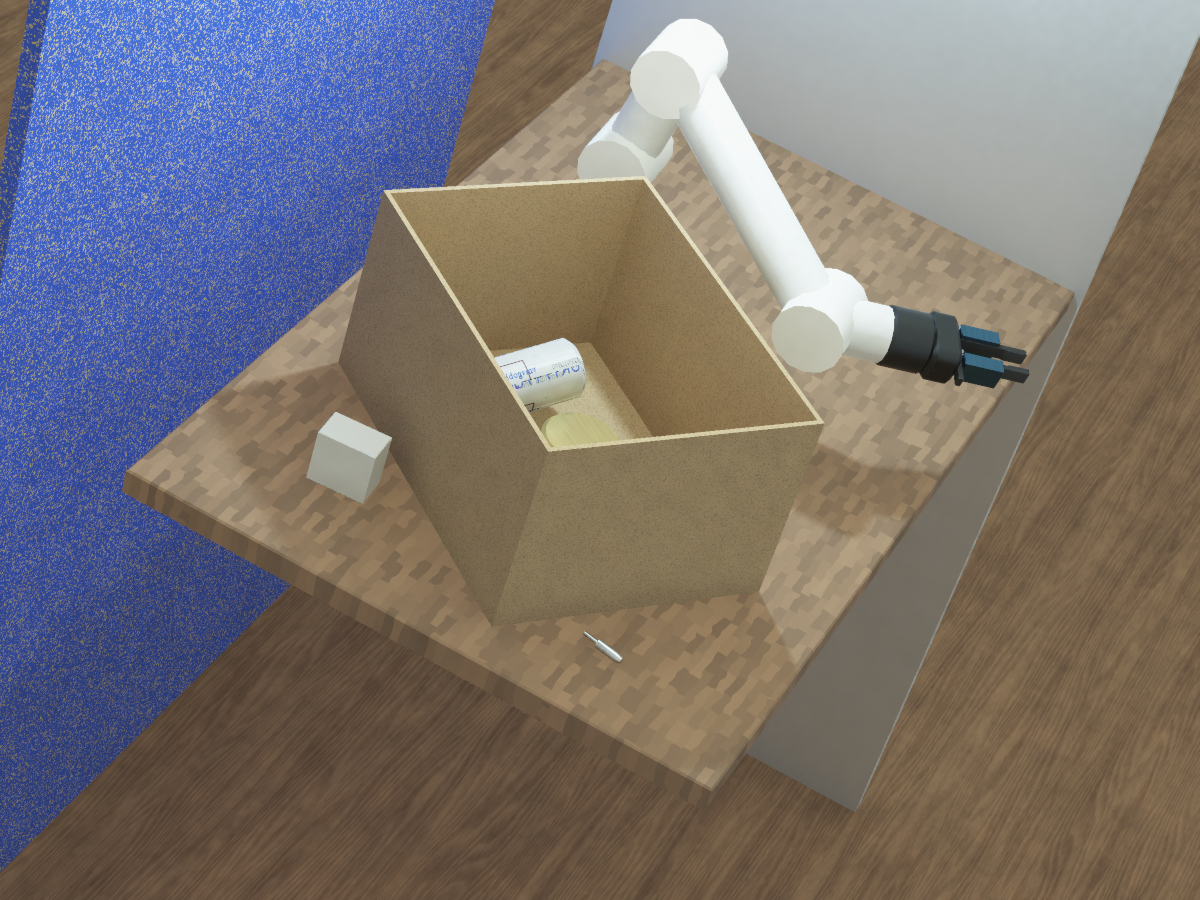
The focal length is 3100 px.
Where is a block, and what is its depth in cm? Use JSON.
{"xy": [348, 457], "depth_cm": 301.7}
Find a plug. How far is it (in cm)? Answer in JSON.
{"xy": [605, 648], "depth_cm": 295.7}
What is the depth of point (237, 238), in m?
3.446
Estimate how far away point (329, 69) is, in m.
3.455
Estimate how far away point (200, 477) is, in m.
3.010
